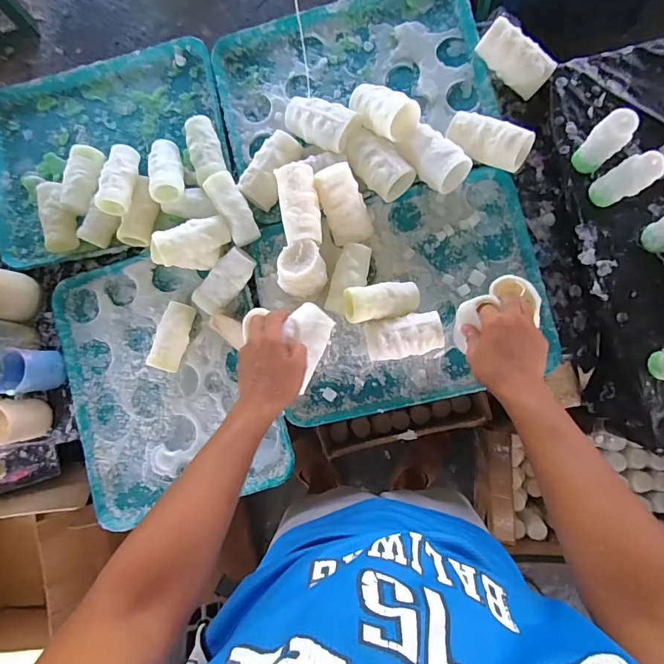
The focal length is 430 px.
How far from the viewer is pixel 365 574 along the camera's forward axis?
342mm

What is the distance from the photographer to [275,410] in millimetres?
509

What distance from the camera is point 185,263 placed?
0.683m

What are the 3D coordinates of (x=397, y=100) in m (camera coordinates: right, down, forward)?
(0.097, -0.342, 0.641)

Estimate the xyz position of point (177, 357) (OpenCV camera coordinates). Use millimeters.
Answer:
(-253, 41, 694)

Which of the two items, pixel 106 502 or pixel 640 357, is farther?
pixel 106 502

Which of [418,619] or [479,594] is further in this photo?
[479,594]

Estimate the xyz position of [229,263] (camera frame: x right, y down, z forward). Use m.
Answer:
(-0.164, -0.110, 0.684)

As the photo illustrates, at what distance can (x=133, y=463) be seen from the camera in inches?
27.78

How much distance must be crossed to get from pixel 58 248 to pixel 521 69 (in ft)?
2.645

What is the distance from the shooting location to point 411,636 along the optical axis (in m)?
0.289

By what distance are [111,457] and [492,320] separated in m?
0.632

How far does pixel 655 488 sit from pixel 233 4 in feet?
6.622

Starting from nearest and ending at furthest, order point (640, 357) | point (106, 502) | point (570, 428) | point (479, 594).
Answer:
point (479, 594), point (570, 428), point (640, 357), point (106, 502)

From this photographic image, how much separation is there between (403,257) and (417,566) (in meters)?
0.463

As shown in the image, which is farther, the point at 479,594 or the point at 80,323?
the point at 80,323

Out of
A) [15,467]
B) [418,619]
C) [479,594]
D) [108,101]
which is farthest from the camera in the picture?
[15,467]

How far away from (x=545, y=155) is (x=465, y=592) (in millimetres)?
641

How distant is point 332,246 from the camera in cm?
70.5

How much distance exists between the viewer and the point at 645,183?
0.558 m

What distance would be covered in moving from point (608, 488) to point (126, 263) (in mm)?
752

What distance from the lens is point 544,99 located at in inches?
26.87

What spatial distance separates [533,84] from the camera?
0.675m
